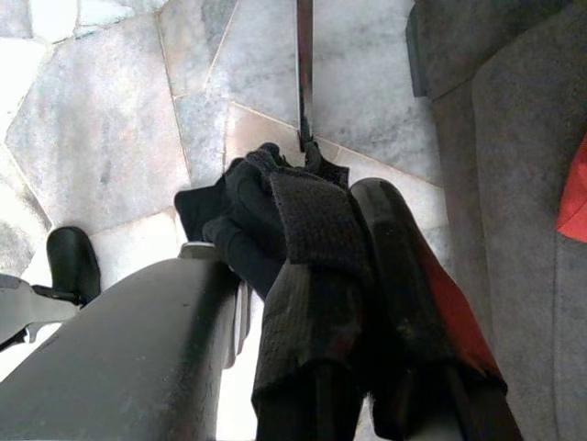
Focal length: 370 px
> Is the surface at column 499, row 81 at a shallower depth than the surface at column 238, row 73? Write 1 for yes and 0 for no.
1
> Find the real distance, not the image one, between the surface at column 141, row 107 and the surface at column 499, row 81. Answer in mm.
517 millimetres
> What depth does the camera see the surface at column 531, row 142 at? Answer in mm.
316 millimetres
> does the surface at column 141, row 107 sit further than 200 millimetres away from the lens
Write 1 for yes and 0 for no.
1
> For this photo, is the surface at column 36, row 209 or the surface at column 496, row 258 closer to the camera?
the surface at column 496, row 258
